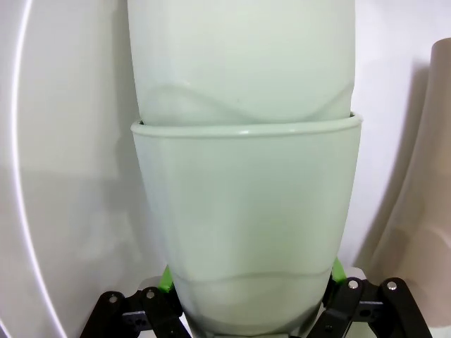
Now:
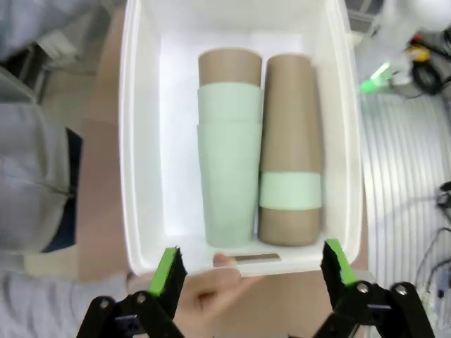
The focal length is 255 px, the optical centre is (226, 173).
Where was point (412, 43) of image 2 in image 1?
out of view
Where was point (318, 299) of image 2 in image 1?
out of view
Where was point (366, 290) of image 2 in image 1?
on the gripper
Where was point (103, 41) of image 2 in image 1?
out of view
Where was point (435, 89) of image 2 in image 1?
out of view
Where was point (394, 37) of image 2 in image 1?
out of view
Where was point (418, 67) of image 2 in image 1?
out of view
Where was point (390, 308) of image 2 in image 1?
on the gripper
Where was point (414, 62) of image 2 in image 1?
out of view
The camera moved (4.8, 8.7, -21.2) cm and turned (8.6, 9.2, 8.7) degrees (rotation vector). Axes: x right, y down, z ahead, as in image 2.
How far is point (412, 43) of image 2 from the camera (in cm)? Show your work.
Match in image 1: out of view, so can't triangulate
Depth ≈ 61.6 cm
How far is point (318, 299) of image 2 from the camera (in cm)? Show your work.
Match in image 1: out of view, so can't triangulate
Depth ≈ 42.5 cm
